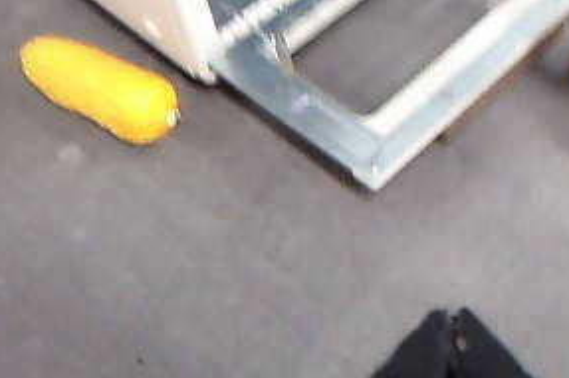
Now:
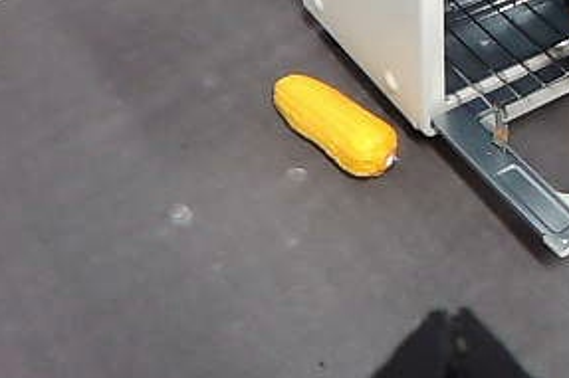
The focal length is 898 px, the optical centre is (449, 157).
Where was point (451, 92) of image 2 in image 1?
[222, 27]
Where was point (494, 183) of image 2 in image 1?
[290, 120]
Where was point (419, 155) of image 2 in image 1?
[205, 104]
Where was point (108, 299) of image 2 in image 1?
out of view
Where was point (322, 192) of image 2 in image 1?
[103, 169]
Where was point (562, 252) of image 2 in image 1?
[375, 181]
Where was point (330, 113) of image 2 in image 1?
[90, 79]
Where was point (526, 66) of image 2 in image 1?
out of view
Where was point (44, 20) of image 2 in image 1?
out of view
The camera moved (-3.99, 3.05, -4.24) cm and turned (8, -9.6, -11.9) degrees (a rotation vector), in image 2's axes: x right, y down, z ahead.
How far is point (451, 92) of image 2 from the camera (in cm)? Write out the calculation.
In image 1: (222, 27)
Lens distortion: small
Corrected for the turn = (222, 27) rotated by (-8, 9.6, 11.9) degrees = (395, 127)
Parallax in x = 395 - 451 = -56 px
Pixels from centre = 395 - 449 = -54 px
Depth = (focal length × move right - pixels from centre × move ahead) / parallax = (898 × (-3.99) - (-54) × (-4.24)) / (-56) = (-3583.02 - 228.96) / (-56) = -3811.98 / (-56) = 68.1 cm
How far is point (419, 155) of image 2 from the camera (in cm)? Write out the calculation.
In image 1: (205, 104)
Lens distortion: small
Corrected for the turn = (205, 104) rotated by (-8, 9.6, 11.9) degrees = (363, 196)
Parallax in x = 363 - 419 = -56 px
Pixels from centre = 363 - 449 = -86 px
Depth = (focal length × move right - pixels from centre × move ahead) / parallax = (898 × (-3.99) - (-86) × (-4.24)) / (-56) = (-3583.02 - 364.64) / (-56) = -3947.66 / (-56) = 70.5 cm
